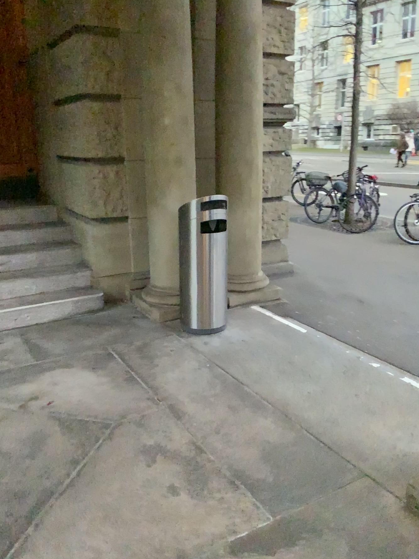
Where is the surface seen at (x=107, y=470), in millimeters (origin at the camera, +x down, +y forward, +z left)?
(850, 2250, 452)

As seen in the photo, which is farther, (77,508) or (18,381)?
(18,381)

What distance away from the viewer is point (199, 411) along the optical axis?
2.72 m

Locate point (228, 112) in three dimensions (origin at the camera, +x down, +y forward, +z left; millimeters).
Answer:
(-1398, 4156, -155)

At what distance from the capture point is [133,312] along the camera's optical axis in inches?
165

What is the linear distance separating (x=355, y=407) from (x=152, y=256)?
2.09m

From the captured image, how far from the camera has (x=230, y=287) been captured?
14.9ft

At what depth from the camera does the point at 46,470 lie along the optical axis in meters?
2.26

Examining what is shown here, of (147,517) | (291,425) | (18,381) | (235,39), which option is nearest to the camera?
(147,517)

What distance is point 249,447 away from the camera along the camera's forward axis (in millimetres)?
2407

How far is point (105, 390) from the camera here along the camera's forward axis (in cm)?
297

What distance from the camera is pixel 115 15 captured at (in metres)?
3.98

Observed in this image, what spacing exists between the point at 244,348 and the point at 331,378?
2.26 feet

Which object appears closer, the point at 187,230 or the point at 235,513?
the point at 235,513

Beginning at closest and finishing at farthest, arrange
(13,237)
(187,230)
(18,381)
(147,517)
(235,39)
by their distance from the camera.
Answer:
(147,517) → (18,381) → (187,230) → (235,39) → (13,237)

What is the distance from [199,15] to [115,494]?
3464 mm

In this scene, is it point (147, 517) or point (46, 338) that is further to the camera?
point (46, 338)

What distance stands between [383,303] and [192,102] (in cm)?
266

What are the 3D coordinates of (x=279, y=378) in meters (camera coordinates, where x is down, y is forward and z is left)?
(0.61, 3.08, -0.43)

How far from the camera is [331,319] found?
448 cm

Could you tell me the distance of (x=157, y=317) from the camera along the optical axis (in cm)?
402

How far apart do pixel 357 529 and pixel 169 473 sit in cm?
81

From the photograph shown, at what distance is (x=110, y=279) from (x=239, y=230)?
4.15 ft
